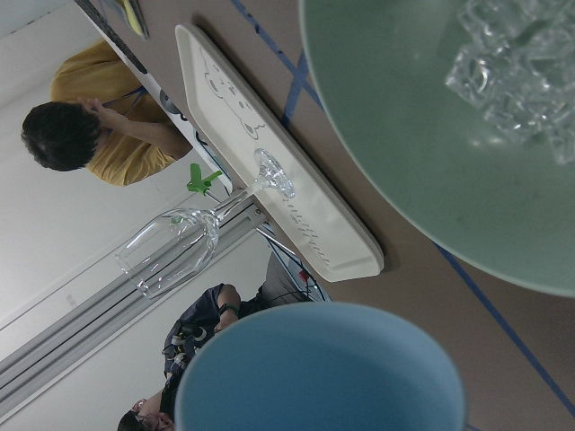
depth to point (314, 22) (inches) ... 5.9
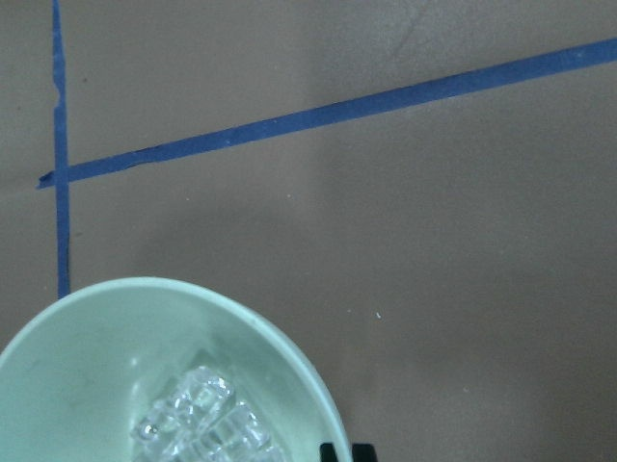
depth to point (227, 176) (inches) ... 9.4
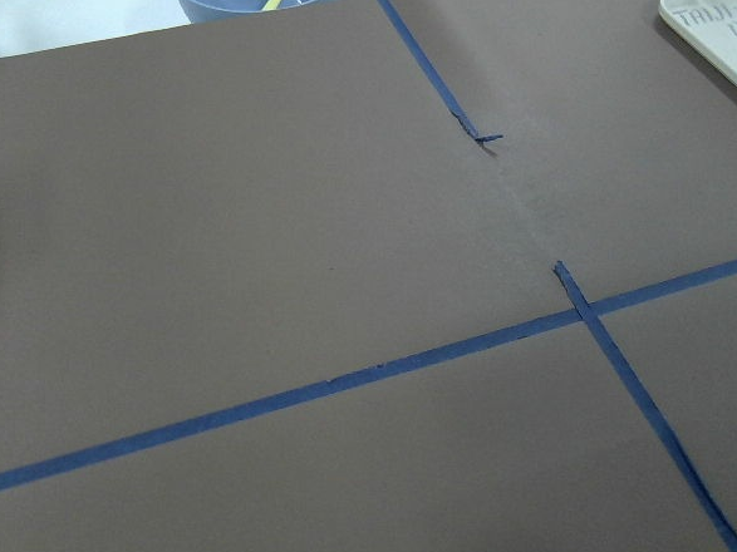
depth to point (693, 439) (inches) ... 12.5
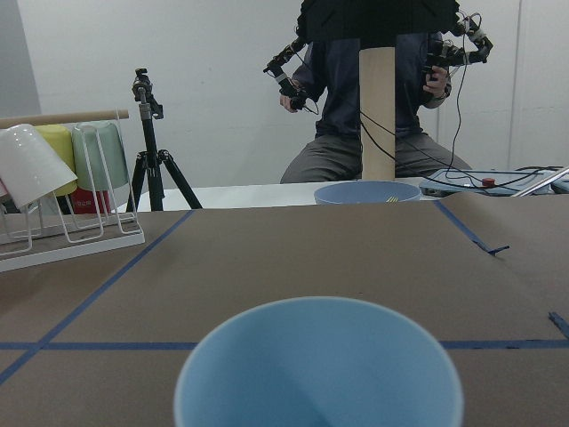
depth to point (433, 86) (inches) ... 53.9
